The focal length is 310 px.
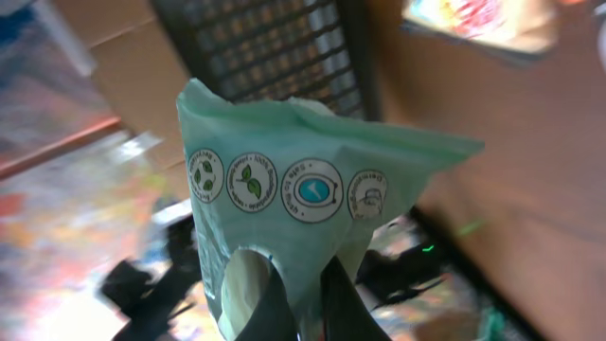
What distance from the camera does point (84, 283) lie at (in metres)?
1.095

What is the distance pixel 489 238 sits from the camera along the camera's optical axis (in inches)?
15.35

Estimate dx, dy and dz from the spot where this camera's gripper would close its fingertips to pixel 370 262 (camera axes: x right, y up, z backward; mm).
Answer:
(126, -132, -452)

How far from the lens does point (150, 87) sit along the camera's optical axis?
0.859 m

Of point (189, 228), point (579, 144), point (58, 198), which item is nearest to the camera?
point (579, 144)

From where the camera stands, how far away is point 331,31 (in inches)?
18.33

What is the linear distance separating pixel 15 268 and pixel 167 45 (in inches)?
36.31

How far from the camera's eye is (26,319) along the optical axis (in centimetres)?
111.4

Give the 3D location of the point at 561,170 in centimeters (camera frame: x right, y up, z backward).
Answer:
(20.2, -0.1, -23.5)

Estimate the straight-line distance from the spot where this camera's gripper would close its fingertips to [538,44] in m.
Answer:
0.180

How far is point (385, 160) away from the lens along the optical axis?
0.094 metres

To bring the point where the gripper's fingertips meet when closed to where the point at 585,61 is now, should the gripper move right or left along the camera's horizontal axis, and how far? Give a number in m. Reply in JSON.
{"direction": "right", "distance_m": 0.173}

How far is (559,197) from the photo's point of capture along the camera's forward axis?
0.249 m

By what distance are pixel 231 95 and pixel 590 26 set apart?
39.5 centimetres

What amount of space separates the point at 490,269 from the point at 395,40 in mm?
340

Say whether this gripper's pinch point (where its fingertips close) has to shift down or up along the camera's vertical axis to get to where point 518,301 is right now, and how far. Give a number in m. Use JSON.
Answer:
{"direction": "down", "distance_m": 0.133}

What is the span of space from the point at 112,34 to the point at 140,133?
269mm

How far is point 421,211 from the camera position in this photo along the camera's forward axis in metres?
0.607

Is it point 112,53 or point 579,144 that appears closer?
point 579,144

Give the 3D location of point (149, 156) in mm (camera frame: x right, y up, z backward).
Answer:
(-465, 38, -942)

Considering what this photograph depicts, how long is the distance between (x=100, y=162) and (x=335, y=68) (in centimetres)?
80.5

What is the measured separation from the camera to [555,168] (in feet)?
0.790

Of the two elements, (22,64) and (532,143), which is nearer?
(532,143)

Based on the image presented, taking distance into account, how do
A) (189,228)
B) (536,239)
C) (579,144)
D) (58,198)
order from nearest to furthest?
(579,144), (536,239), (189,228), (58,198)

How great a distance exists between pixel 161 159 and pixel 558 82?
3.154 feet

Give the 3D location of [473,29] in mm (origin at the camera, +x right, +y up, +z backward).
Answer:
(104, 83, -182)

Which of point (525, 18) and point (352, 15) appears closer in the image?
point (525, 18)
